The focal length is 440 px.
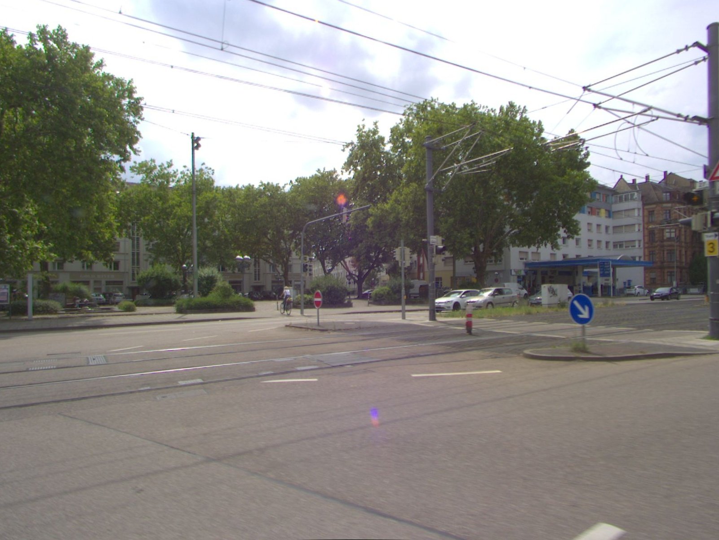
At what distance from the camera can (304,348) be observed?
34.0ft

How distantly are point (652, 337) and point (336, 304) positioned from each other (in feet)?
81.2

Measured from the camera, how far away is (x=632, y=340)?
11210 millimetres

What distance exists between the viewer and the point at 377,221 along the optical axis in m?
44.7

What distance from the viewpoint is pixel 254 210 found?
6045 cm

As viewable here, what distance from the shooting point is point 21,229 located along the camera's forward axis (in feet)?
107

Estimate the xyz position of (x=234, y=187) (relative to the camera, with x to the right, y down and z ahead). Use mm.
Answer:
(-16661, -10437, 58492)

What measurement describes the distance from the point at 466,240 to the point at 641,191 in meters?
59.2

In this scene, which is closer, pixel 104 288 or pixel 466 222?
pixel 466 222

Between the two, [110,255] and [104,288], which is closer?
[110,255]

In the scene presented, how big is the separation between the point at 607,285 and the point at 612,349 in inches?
2618

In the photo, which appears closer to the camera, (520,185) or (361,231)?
(520,185)

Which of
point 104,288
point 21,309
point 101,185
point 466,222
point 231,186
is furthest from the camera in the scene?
point 104,288

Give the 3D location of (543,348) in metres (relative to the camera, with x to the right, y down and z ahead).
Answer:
(3.99, 1.64, 9.59)

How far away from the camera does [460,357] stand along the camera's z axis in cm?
876

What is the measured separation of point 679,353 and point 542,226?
37.1 metres

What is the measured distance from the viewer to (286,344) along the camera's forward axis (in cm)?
1140

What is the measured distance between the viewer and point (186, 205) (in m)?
52.0

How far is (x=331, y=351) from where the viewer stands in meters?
10.0

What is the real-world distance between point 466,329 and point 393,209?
2959 cm

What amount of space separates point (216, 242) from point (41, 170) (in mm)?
30957

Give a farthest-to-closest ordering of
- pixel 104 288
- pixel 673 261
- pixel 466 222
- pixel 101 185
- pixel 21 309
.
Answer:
pixel 673 261
pixel 104 288
pixel 466 222
pixel 21 309
pixel 101 185

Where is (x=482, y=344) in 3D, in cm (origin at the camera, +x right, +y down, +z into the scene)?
(308, 177, 1105)
